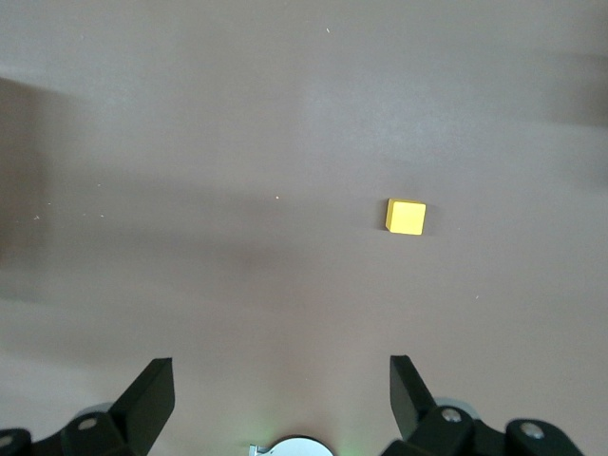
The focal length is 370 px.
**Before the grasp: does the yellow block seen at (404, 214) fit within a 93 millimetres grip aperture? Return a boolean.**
true

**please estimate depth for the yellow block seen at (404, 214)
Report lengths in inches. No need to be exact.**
23 inches

